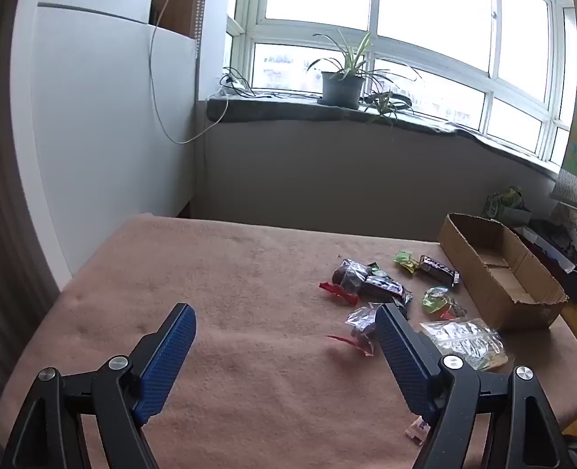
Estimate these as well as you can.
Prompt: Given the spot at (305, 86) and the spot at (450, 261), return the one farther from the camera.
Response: the spot at (305, 86)

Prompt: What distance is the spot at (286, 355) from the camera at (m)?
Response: 0.265 m

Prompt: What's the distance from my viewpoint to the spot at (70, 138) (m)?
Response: 0.283 m

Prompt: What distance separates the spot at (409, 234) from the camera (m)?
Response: 0.981 m

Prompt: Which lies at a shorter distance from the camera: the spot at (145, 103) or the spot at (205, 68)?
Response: the spot at (145, 103)

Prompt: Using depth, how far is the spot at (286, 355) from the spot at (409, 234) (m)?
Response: 0.860 m

